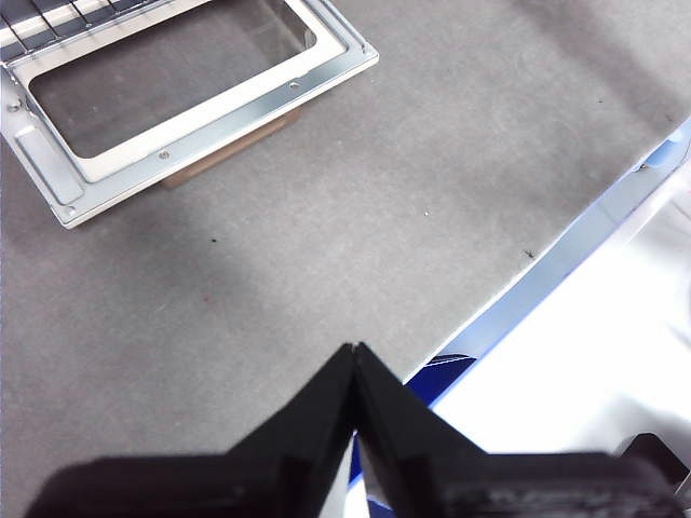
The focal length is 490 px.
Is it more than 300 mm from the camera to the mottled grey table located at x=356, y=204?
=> Yep
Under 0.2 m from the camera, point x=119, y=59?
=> Nope
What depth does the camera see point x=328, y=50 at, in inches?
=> 16.8 in.
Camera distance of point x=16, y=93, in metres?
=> Looks like 0.365 m.
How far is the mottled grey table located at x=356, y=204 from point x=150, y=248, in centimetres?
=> Just about 17.2 cm.
